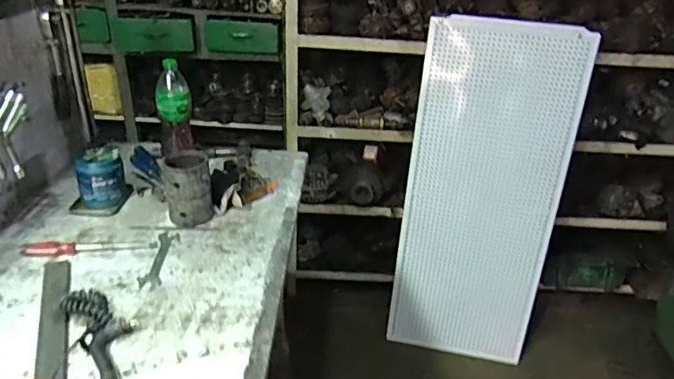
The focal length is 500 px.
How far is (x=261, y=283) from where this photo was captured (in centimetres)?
90.1

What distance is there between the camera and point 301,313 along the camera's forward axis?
6.743 ft

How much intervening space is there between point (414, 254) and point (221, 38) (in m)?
1.06

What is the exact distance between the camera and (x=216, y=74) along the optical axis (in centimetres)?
204.5

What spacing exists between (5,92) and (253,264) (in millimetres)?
539

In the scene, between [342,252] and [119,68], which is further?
[342,252]

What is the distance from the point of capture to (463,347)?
1.90 metres

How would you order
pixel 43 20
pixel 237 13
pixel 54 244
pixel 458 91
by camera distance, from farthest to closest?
pixel 237 13 > pixel 458 91 > pixel 43 20 > pixel 54 244

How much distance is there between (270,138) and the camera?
2087 millimetres

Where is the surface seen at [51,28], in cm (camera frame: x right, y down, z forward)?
(-62.2, -35.1, 111.2)

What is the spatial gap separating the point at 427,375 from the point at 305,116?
1.03 m

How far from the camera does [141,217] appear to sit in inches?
42.02

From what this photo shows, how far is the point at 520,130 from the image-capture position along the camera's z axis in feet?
5.34

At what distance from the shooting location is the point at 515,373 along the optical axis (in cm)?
183.3

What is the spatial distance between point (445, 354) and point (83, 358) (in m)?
1.49

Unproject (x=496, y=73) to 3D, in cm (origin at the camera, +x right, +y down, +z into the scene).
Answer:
(50.7, -37.0, 159.6)

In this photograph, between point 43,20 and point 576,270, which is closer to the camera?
point 43,20

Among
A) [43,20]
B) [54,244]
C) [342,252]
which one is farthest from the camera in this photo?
[342,252]

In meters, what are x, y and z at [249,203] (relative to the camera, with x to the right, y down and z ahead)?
(-0.196, 0.032, 1.132)

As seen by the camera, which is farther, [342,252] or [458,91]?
[342,252]

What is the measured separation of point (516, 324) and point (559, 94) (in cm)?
85.8

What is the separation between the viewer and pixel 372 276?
6.835ft

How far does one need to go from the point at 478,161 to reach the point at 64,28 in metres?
1.25
